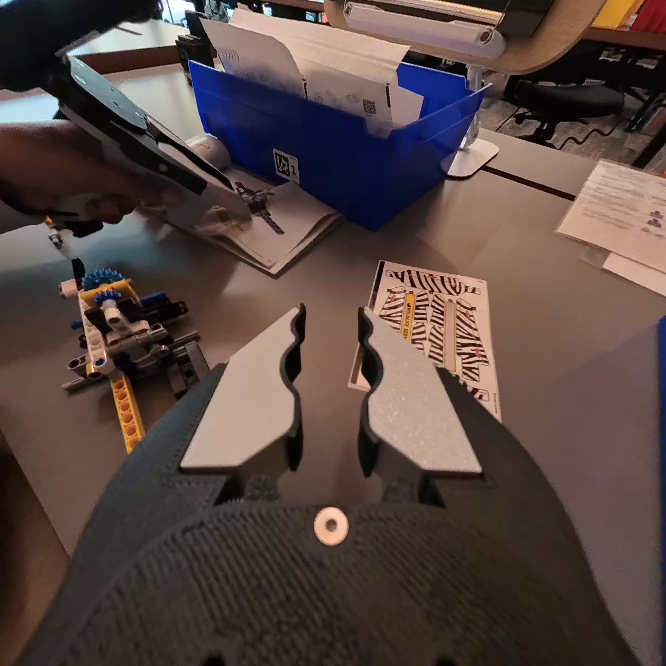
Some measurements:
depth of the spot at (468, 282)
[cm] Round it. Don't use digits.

Twenty-seven centimetres

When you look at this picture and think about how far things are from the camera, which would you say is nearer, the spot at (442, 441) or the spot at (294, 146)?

The spot at (442, 441)

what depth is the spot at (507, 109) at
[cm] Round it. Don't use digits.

Two hundred eighty-three centimetres

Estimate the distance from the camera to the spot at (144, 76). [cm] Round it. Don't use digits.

Sixty-one centimetres

